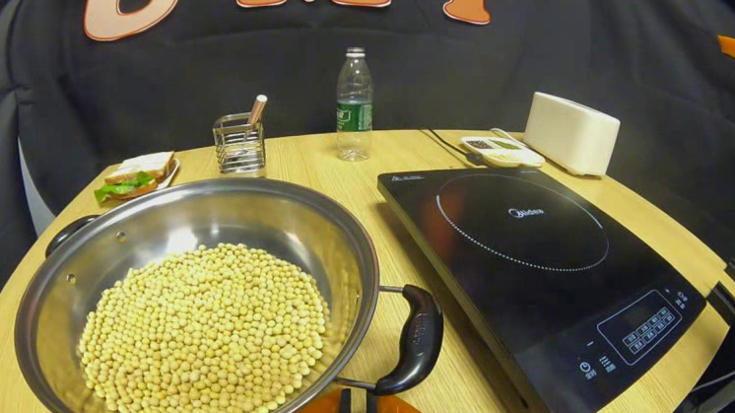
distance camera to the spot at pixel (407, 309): 25.5 centimeters
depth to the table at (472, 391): 18.0 centimeters
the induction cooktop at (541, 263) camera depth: 24.1 centimeters
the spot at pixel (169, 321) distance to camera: 20.1 centimeters
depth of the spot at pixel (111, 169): 55.0 centimeters
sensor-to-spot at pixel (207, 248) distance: 29.0 centimeters
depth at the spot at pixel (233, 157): 45.7 centimeters
